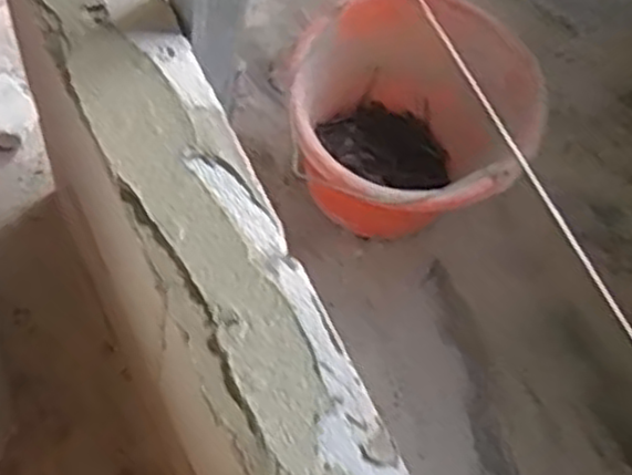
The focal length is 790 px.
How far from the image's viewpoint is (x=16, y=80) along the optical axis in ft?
2.895

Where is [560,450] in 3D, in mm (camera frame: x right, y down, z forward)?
(248, 219, 840)

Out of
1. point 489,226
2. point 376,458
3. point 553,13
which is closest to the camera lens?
point 376,458

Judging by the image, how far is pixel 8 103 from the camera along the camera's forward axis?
2.778ft

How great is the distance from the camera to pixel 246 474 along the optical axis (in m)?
0.363

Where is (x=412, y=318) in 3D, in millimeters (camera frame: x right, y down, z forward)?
(101, 87, 864)

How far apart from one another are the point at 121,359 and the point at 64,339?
0.064m

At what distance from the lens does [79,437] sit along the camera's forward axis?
75.3cm

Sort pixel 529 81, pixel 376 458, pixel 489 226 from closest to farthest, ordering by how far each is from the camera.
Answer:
pixel 376 458 → pixel 529 81 → pixel 489 226

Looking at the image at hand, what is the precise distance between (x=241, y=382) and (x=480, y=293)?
1.813 ft

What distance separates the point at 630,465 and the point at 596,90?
1.509ft

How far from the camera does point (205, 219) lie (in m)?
0.409

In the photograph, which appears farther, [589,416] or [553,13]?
[553,13]

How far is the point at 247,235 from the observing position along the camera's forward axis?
0.416 meters

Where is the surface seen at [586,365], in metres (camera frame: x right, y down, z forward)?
(0.279, 0.136, 0.867)

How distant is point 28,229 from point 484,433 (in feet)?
1.722

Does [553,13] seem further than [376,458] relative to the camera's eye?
Yes

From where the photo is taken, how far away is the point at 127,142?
0.417 metres

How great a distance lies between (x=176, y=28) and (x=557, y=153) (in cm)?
64.8

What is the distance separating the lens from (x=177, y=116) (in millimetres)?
431

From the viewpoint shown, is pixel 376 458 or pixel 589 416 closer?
pixel 376 458

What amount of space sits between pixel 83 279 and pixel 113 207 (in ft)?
1.361

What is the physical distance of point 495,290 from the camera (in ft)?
2.920
